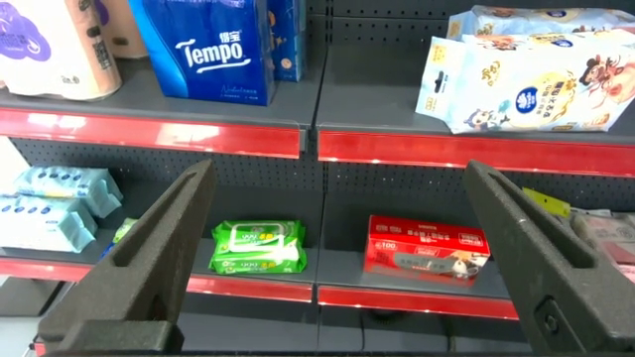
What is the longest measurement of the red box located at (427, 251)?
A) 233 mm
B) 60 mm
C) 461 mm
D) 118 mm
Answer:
A
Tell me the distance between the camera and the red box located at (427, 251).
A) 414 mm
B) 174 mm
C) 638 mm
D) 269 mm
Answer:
C
